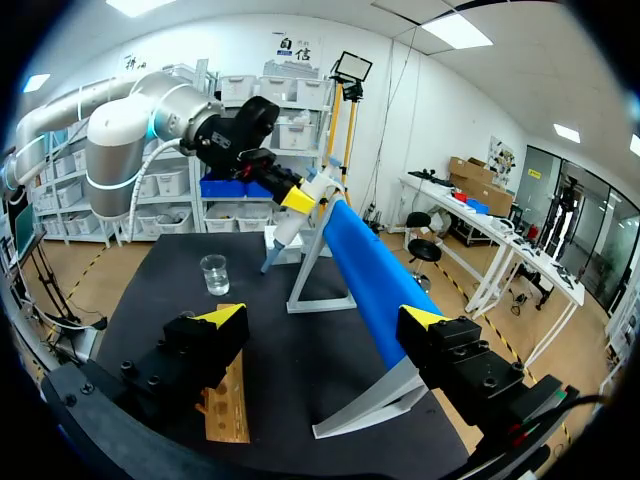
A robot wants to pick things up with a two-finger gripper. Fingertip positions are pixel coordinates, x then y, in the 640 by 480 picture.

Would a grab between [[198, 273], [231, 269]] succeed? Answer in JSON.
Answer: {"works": true}

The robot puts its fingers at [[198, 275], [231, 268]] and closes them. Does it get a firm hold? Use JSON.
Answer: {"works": true}

